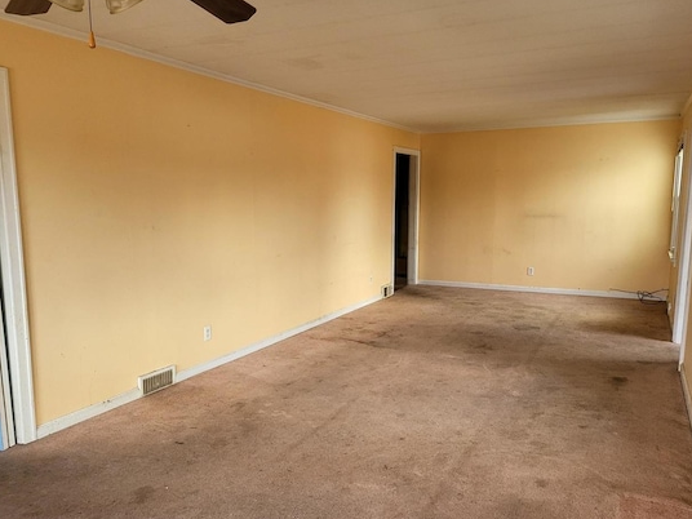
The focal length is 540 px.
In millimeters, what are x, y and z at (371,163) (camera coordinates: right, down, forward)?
(301, -1158, 6560)

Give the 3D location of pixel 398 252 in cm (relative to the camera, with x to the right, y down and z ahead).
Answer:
(85, -11, 881)

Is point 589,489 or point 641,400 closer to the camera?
point 589,489

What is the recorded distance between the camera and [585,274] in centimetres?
725

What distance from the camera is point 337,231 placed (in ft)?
19.4

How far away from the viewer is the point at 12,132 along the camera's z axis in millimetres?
2759

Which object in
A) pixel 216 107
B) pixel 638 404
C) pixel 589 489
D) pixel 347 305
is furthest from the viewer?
pixel 347 305

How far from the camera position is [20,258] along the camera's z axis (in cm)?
281

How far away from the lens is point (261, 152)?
462cm

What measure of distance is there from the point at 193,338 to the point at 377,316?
252 centimetres

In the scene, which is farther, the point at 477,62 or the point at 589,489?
the point at 477,62

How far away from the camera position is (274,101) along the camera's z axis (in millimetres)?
4771

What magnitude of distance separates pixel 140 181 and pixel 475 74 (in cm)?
259

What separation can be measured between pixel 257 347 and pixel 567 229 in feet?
15.4

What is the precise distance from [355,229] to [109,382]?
356 cm

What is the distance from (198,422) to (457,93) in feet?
11.9

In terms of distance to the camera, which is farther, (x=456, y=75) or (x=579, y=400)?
(x=456, y=75)

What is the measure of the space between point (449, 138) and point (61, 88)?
5.83 m

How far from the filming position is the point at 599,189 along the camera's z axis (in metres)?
7.06

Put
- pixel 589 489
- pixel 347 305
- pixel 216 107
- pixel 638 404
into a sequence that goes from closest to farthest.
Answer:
pixel 589 489, pixel 638 404, pixel 216 107, pixel 347 305

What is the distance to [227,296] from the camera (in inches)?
171

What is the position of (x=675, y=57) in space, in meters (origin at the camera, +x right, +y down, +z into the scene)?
(2.23, -1.37, 3.74)

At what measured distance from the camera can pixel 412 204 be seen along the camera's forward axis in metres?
8.12
